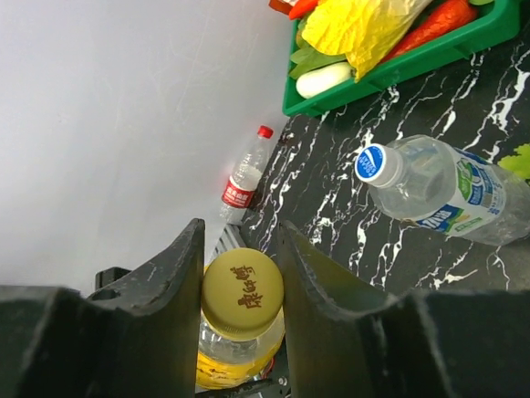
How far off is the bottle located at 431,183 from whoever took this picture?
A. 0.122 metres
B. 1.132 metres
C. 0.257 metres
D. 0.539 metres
C.

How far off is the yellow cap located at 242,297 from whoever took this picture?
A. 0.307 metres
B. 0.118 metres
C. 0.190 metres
B.

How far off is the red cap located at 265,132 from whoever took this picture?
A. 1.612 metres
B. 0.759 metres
B.

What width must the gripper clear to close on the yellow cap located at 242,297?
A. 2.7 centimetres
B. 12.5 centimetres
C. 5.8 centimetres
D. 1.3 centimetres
A.

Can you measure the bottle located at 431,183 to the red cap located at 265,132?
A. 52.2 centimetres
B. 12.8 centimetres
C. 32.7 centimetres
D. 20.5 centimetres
A.

